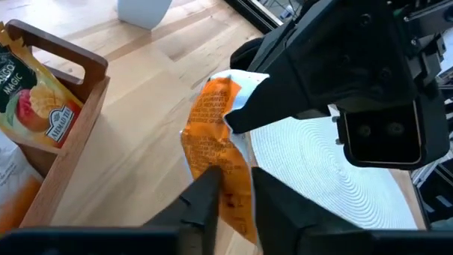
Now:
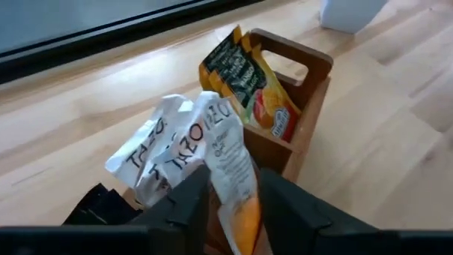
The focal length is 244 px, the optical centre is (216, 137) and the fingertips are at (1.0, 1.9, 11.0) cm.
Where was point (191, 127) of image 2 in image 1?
out of view
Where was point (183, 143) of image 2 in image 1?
out of view
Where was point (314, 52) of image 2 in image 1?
[86, 53]
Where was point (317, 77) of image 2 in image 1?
[95, 77]
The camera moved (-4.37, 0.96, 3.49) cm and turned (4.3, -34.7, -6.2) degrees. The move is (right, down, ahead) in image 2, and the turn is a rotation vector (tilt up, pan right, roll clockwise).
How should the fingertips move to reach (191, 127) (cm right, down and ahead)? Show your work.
Same point in image 1: out of view, so can't triangulate
Estimated depth ≈ 11.7 cm
Right of the camera = (x - centre x) · depth / focal length = (191 - 216) · 11.7 / 244 = -1.2 cm
Down from the camera = (y - centre y) · depth / focal length = (127 - 137) · 11.7 / 244 = -0.5 cm
From the fingertips = (right, down, depth) - fingertips = (-1.2, -0.5, 11.7) - (1.0, 1.9, 11.0) = (-2.2, -2.4, 0.7) cm
Between the fingers? no
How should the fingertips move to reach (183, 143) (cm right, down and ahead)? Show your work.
Same point in image 1: out of view, so can't triangulate
Estimated depth ≈ 11.3 cm
Right of the camera = (x - centre x) · depth / focal length = (183 - 216) · 11.3 / 244 = -1.5 cm
Down from the camera = (y - centre y) · depth / focal length = (143 - 137) · 11.3 / 244 = 0.3 cm
From the fingertips = (right, down, depth) - fingertips = (-1.5, 0.3, 11.3) - (1.0, 1.9, 11.0) = (-2.5, -1.6, 0.3) cm
Between the fingers? maybe
